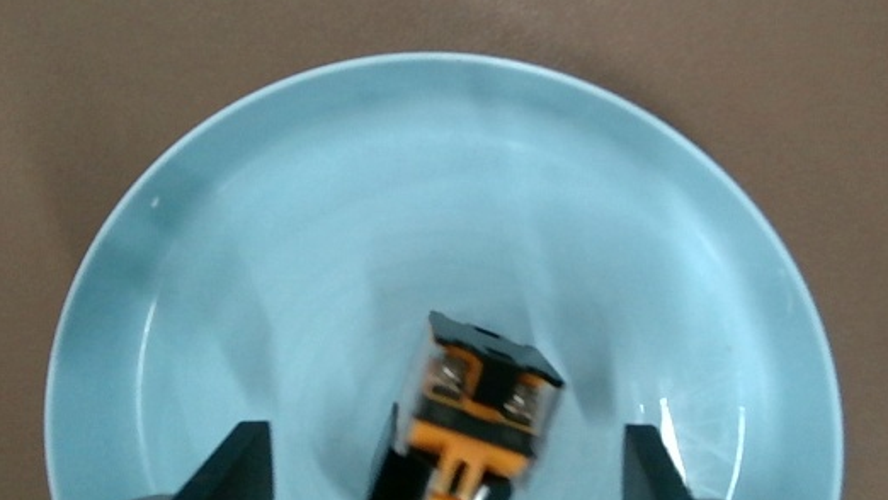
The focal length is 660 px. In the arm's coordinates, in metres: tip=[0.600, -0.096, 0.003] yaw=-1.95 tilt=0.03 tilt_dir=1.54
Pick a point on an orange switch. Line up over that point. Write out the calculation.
Orange switch: pixel (466, 432)
Where the gripper would land: (447, 465)
Offset right in the picture ≈ 0.008 m
Offset up in the picture ≈ 0.024 m
Picture right, in the arm's axes = (cos(yaw), sin(yaw)) = (cos(-1.95), sin(-1.95)) = (-0.370, -0.929)
Picture up, in the arm's axes = (-sin(yaw), cos(yaw)) = (0.929, -0.370)
Move = offset right × picture right + offset up × picture up = 0.008 × (-0.370, -0.929) + 0.024 × (0.929, -0.370) = (0.019, -0.016) m
Target = tip + move = (0.600, -0.096) + (0.019, -0.016) = (0.619, -0.112) m
Distance to move = √(0.019² + (-0.016)²) = 0.025 m
Lined up already (within 0.02 m)? 0.025 ≥ 0.02, so no
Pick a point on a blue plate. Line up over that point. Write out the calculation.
Blue plate: pixel (449, 177)
Where the gripper would land: (447, 465)
Offset right in the picture ≈ 0.003 m
Offset up in the picture ≈ 0.071 m
Picture right, in the arm's axes = (cos(yaw), sin(yaw)) = (cos(-1.95), sin(-1.95)) = (-0.370, -0.929)
Picture up, in the arm's axes = (-sin(yaw), cos(yaw)) = (0.929, -0.370)
Move = offset right × picture right + offset up × picture up = 0.003 × (-0.370, -0.929) + 0.071 × (0.929, -0.370) = (0.065, -0.029) m
Target = tip + move = (0.600, -0.096) + (0.065, -0.029) = (0.665, -0.125) m
Distance to move = √(0.065² + (-0.029)²) = 0.071 m
Lined up already (within 0.02 m)? 0.071 ≥ 0.02, so no
